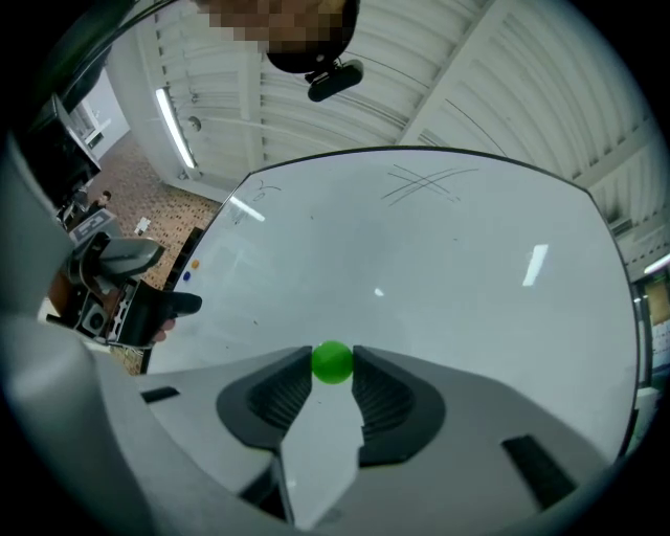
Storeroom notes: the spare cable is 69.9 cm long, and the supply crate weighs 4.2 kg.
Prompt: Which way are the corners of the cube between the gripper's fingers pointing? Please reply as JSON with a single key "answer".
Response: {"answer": "The thing between the fingers isn't a cube; it looks round, so it has no corners."}

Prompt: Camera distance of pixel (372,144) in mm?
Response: 1273 mm.

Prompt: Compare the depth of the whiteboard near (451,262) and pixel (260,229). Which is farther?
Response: Pixel (260,229).

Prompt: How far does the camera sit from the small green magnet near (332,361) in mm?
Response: 103 mm.

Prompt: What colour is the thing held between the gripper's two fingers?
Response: Bright green

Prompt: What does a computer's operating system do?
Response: It manages the computer's hardware and lets other programs run on it.

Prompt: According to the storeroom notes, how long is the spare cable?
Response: 69.9 cm

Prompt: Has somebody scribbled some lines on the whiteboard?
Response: Yes, they have

